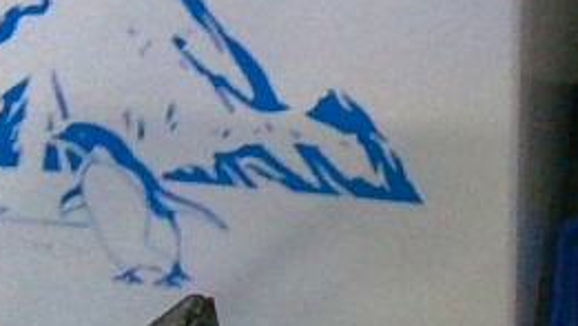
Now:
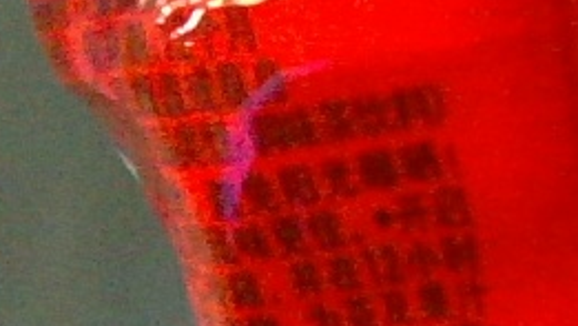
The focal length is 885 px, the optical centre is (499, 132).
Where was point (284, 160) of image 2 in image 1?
out of view
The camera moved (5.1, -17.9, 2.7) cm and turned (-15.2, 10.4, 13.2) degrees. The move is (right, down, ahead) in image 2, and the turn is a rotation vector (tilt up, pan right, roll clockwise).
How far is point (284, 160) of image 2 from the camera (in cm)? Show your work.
In image 1: out of view, so can't triangulate
Estimated depth: about 6.1 cm
